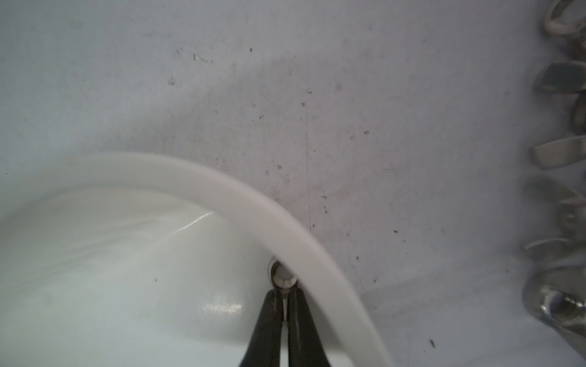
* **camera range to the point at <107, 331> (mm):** 104
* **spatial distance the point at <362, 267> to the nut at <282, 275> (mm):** 37
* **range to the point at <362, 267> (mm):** 95
